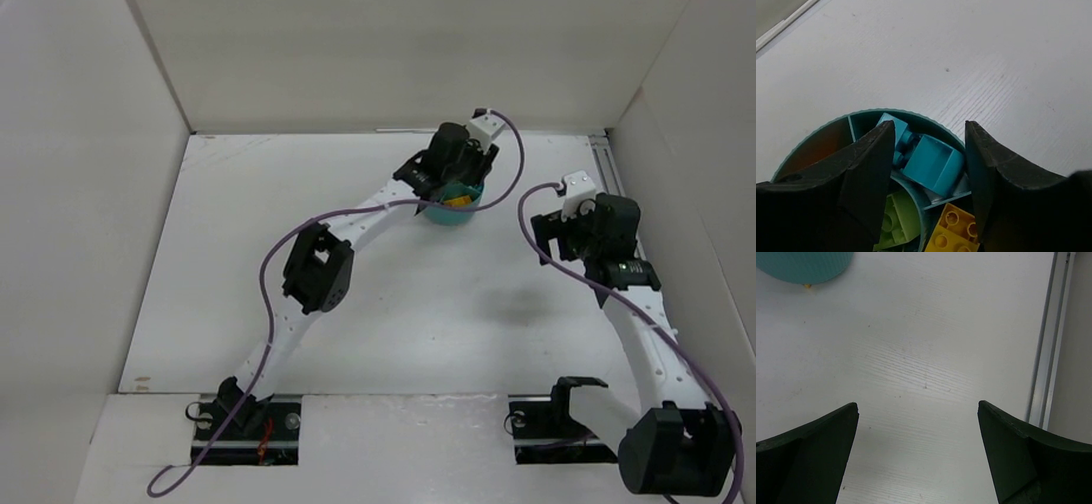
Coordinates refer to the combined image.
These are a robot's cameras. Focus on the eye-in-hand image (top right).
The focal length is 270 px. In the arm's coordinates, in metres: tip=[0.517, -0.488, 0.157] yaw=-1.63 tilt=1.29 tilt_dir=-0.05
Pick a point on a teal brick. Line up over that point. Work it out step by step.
Teal brick: at (933, 165)
Spot straight below the gripper: (931, 143)
Offset right in the image ≈ 0.002 m
Offset up in the image ≈ -0.015 m
Image right, in the arm's axes = (cos(yaw), sin(yaw)) = (cos(-1.63), sin(-1.63)) = (-0.059, -0.998)
Image up, in the arm's axes = (-sin(yaw), cos(yaw)) = (0.998, -0.059)
Move = offset right × image right + offset up × image up = 0.002 × (-0.059, -0.998) + (-0.015) × (0.998, -0.059) = (-0.015, -0.001) m
New position = tip + move = (0.517, -0.488) + (-0.015, -0.001) = (0.502, -0.489) m
Distance to move = √((-0.015)² + (-0.001)²) = 0.015 m
Lined up before the move (within 0.02 m)? 0.015 < 0.02, so yes
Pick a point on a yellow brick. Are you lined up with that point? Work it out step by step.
Yellow brick: at (954, 235)
Spot straight below the gripper: (931, 143)
Offset right in the image ≈ 0.014 m
Offset up in the image ≈ -0.058 m
Image right, in the arm's axes = (cos(yaw), sin(yaw)) = (cos(-1.63), sin(-1.63)) = (-0.059, -0.998)
Image up, in the arm's axes = (-sin(yaw), cos(yaw)) = (0.998, -0.059)
Move = offset right × image right + offset up × image up = 0.014 × (-0.059, -0.998) + (-0.058) × (0.998, -0.059) = (-0.059, -0.011) m
New position = tip + move = (0.517, -0.488) + (-0.059, -0.011) = (0.458, -0.499) m
Distance to move = √((-0.059)² + (-0.011)²) = 0.060 m
Lined up (within 0.02 m)? 0.060 ≥ 0.02, so no
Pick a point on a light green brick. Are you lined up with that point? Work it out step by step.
Light green brick: at (896, 222)
Spot straight below the gripper: (931, 143)
Offset right in the image ≈ -0.024 m
Offset up in the image ≈ -0.051 m
Image right, in the arm's axes = (cos(yaw), sin(yaw)) = (cos(-1.63), sin(-1.63)) = (-0.059, -0.998)
Image up, in the arm's axes = (-sin(yaw), cos(yaw)) = (0.998, -0.059)
Move = offset right × image right + offset up × image up = -0.024 × (-0.059, -0.998) + (-0.051) × (0.998, -0.059) = (-0.049, 0.027) m
New position = tip + move = (0.517, -0.488) + (-0.049, 0.027) = (0.468, -0.461) m
Distance to move = √((-0.049)² + 0.027²) = 0.056 m
Lined up (within 0.02 m)? 0.056 ≥ 0.02, so no
